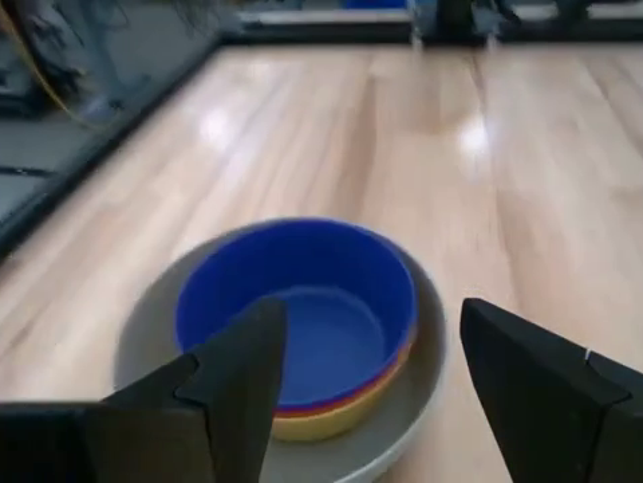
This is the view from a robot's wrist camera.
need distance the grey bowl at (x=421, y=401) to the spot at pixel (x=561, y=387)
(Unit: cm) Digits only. 11.2
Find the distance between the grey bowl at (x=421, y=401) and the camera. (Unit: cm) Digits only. 16.9
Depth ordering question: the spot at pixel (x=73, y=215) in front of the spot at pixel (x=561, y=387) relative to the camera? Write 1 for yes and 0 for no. 0
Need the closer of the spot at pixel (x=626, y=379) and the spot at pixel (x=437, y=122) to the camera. spot at pixel (x=626, y=379)
